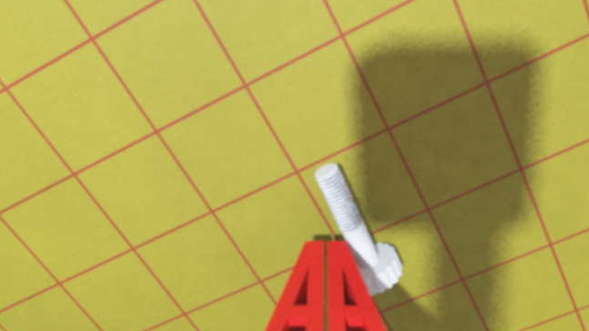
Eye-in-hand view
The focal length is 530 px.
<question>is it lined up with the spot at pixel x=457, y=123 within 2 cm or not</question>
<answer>nope</answer>
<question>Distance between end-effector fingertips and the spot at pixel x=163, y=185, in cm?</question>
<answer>The spot at pixel x=163, y=185 is 4.5 cm away.</answer>
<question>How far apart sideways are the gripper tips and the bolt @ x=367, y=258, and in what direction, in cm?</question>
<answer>Looks like 1.0 cm right.</answer>
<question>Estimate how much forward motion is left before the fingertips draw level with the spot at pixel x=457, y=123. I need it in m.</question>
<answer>0.011 m or so.</answer>
